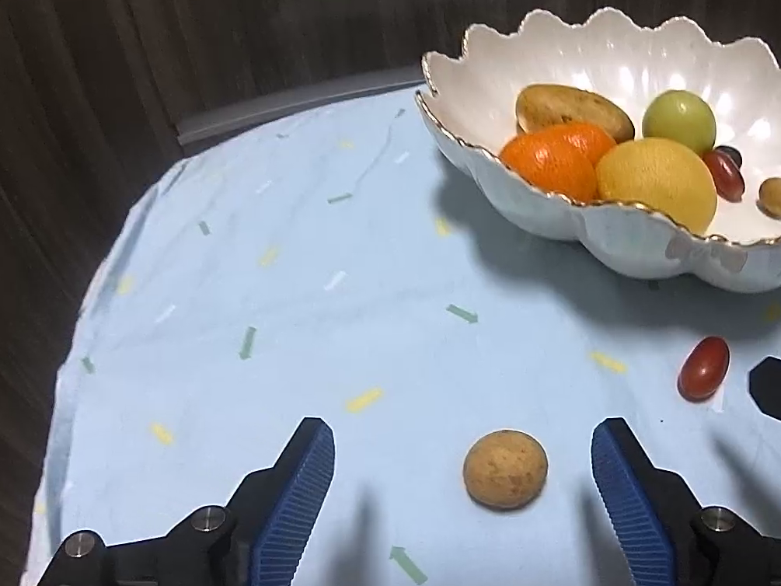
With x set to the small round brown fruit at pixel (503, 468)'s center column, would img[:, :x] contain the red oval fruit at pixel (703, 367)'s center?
no
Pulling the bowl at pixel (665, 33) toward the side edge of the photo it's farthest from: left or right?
left
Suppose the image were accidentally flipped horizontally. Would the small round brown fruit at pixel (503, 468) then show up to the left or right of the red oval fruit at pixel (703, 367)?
right
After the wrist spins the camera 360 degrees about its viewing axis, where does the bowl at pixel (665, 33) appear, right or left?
right
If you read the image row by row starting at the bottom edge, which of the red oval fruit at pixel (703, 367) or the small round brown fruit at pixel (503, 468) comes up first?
the small round brown fruit
